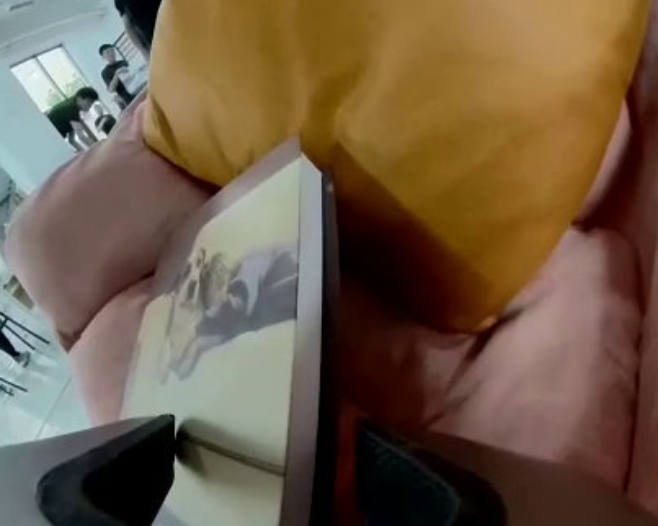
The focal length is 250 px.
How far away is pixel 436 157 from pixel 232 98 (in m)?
0.122

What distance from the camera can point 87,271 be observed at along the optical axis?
16.4 centimetres

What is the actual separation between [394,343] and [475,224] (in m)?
0.086

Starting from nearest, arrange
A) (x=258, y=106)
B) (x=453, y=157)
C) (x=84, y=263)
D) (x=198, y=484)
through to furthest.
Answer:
(x=198, y=484) → (x=453, y=157) → (x=258, y=106) → (x=84, y=263)

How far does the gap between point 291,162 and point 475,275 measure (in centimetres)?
11.4

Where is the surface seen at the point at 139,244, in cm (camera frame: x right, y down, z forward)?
(-18.3, -2.5, 19.8)

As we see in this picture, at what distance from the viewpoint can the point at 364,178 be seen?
13.8 centimetres

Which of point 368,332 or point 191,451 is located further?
point 368,332

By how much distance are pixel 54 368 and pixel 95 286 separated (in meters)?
1.639

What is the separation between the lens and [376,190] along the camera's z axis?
0.452 feet

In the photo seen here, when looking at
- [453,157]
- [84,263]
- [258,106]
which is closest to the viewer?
[453,157]

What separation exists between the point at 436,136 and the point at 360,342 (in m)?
0.125

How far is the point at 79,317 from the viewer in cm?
16.5

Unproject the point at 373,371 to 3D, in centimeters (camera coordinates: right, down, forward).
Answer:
(3.1, 6.8, 15.2)

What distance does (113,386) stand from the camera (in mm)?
133

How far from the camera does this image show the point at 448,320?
15.5cm

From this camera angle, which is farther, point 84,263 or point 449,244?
point 84,263

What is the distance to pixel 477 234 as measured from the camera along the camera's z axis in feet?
0.408

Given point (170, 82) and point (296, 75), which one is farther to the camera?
point (170, 82)

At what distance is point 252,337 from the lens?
0.281 feet

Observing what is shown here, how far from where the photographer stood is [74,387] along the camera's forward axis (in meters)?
0.672

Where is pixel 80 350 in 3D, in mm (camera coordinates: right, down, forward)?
(-237, 80, 151)

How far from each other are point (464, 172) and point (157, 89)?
22.7cm
